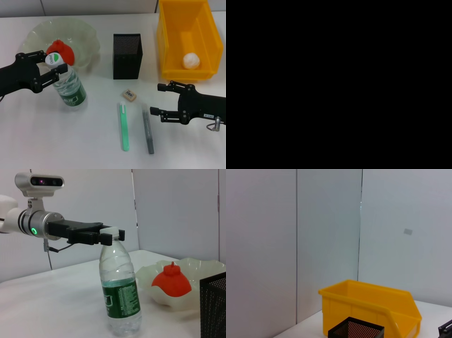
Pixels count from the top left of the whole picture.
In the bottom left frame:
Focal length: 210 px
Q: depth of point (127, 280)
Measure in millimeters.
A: Around 371mm.
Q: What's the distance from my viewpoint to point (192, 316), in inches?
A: Approximately 16.0in.
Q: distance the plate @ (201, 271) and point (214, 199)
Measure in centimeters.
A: approx 21.6cm
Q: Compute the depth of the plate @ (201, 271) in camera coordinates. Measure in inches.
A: I'd say 21.3in.
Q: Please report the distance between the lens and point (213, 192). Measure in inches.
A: Looks like 23.6in.
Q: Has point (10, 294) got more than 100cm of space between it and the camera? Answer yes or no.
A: No
